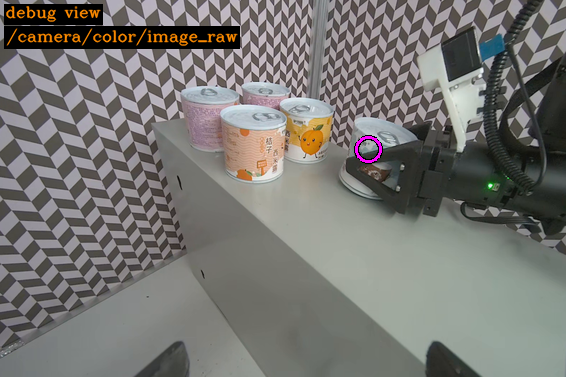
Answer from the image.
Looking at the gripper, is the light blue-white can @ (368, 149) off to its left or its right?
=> Going by the photo, right.
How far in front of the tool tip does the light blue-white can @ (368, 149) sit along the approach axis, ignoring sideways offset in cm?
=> The light blue-white can @ (368, 149) is 19.5 centimetres ahead.
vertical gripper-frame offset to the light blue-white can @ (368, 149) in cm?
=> The light blue-white can @ (368, 149) is 3.4 centimetres up.
